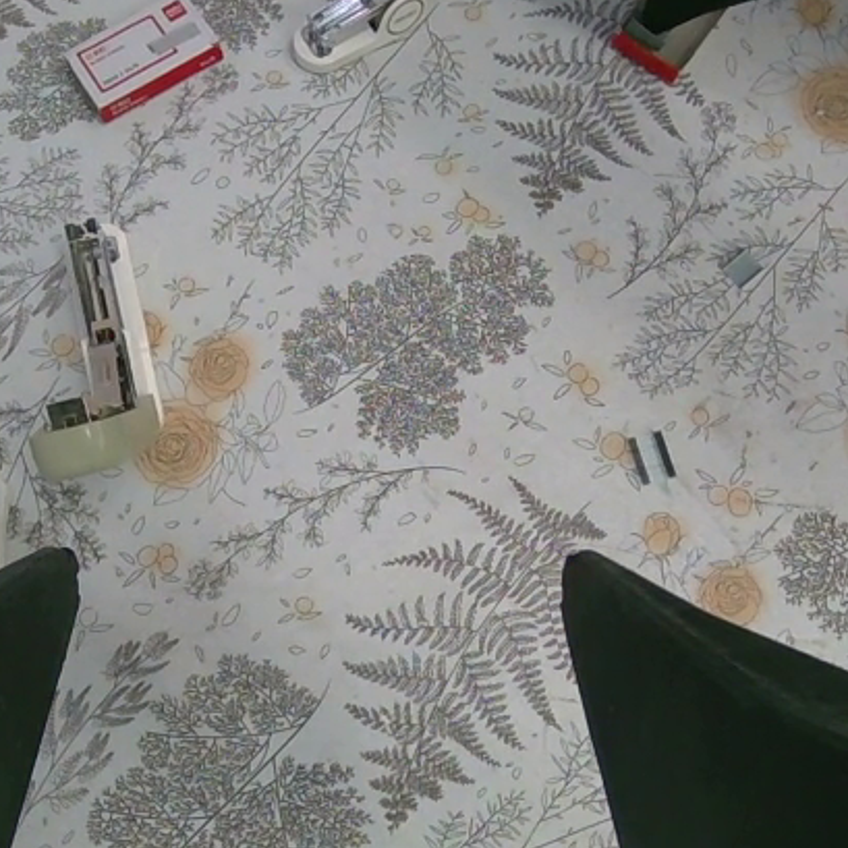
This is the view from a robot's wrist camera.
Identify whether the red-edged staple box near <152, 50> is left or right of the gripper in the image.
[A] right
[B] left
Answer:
B
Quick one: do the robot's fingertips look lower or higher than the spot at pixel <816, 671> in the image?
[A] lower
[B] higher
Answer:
B
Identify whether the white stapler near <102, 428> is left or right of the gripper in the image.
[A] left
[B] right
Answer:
A
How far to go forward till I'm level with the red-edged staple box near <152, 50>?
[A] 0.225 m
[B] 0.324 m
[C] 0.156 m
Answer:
B
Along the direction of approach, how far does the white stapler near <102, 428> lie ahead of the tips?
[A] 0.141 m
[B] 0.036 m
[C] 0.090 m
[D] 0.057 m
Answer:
C
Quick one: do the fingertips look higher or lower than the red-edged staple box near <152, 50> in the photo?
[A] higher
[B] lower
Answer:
B
